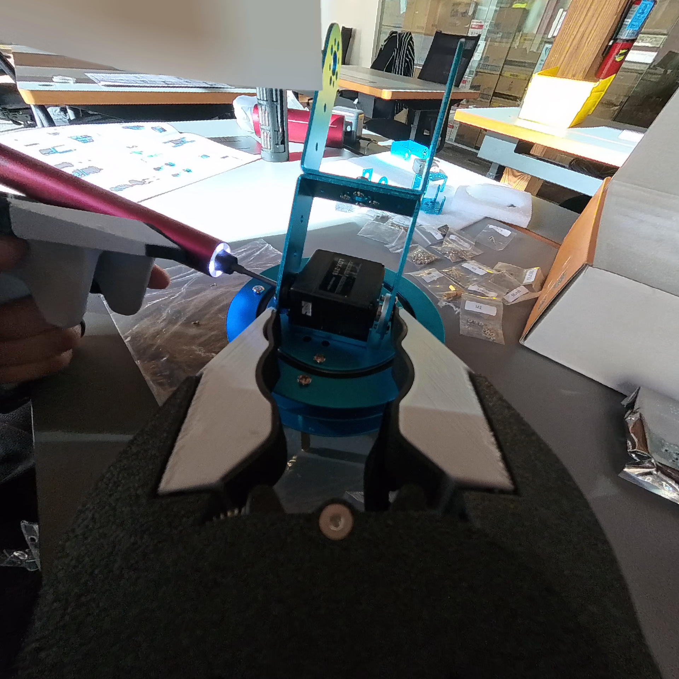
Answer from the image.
front-most of the spot at pixel x=83, y=223, the spot at pixel x=511, y=393	the spot at pixel x=83, y=223
the spot at pixel x=108, y=483 range from camera	0.061 meters
camera-to-spot at pixel x=75, y=302 distance	0.142 meters
distance camera to the spot at pixel x=279, y=403	0.127 meters
true distance the spot at pixel x=279, y=403 to the spot at pixel x=83, y=223	0.117 meters
